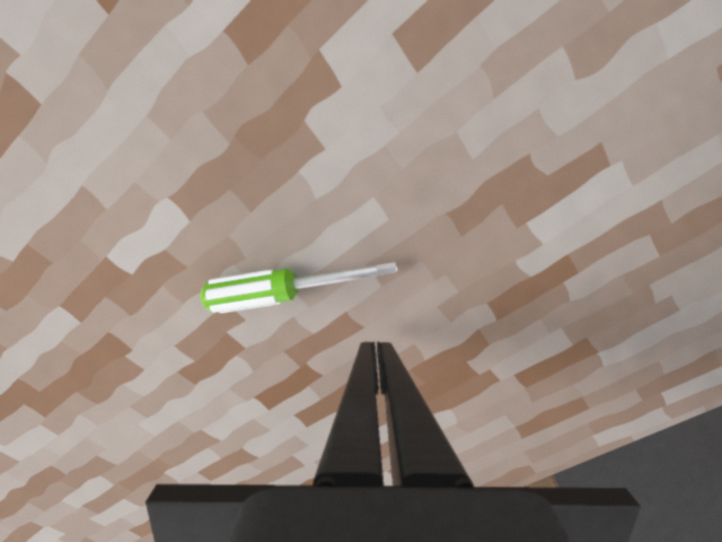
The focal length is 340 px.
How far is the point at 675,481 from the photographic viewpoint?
1.728 meters

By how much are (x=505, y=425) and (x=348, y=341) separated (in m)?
0.128

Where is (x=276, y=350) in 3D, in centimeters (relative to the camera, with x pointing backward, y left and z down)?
(-20.4, 5.0, 4.7)

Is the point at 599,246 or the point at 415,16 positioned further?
the point at 599,246

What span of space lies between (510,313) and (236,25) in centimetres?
18.7

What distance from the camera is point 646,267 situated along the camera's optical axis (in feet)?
0.590

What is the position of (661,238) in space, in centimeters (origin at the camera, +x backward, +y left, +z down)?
(-17.3, -15.2, -1.6)

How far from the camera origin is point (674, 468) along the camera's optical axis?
1679mm

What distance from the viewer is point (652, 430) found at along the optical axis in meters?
0.237

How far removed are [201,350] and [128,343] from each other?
1.66 inches

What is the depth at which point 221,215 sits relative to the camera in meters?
0.166

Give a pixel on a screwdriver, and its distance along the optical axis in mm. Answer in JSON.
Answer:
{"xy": [274, 286], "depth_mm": 166}

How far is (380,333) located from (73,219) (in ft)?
0.546

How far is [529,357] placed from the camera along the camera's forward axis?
207mm

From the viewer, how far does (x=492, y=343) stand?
202 mm

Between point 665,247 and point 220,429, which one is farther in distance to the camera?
point 220,429

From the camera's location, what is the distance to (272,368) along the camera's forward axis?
0.210 metres
